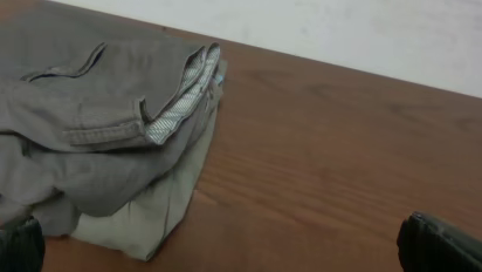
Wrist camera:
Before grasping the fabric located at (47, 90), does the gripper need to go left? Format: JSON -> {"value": true}
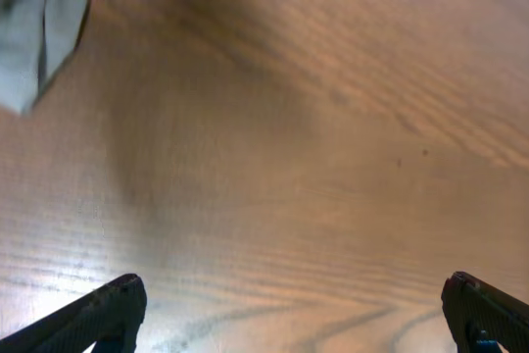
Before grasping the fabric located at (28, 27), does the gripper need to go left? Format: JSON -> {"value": true}
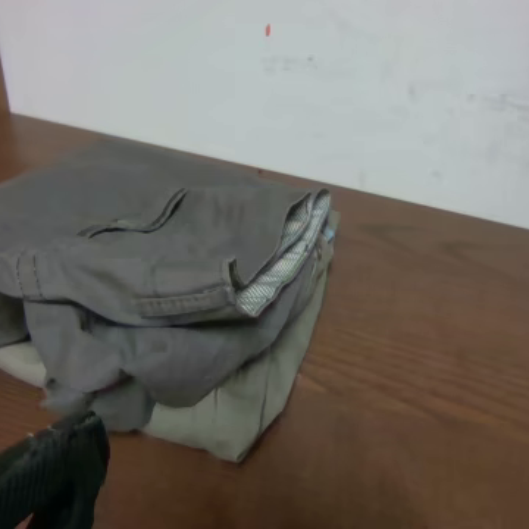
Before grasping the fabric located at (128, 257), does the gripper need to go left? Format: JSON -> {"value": true}
